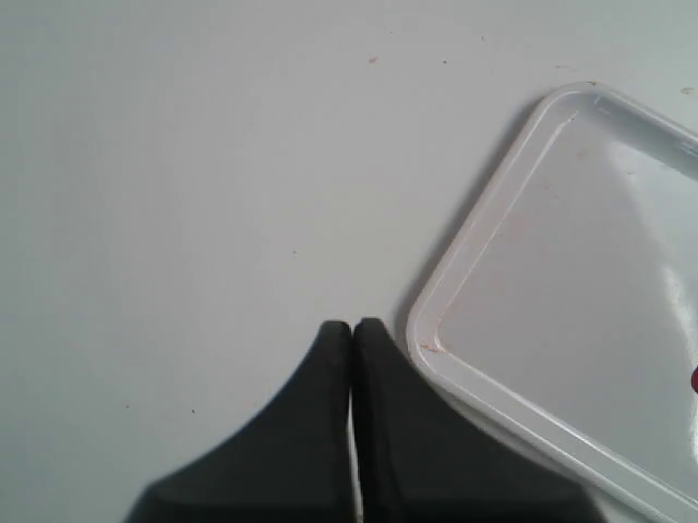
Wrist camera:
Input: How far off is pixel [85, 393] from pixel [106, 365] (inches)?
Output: I get 0.9 inches.
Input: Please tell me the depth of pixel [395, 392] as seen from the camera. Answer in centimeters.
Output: It's roughly 8.4 centimeters from the lens.
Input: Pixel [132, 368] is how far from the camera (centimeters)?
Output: Pixel [132, 368] sits about 33.9 centimeters away.
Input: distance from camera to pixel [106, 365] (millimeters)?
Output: The camera is 341 millimeters from pixel [106, 365].
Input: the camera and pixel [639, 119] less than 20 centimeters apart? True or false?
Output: False.
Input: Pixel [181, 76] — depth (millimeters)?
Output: Close to 346 millimeters.
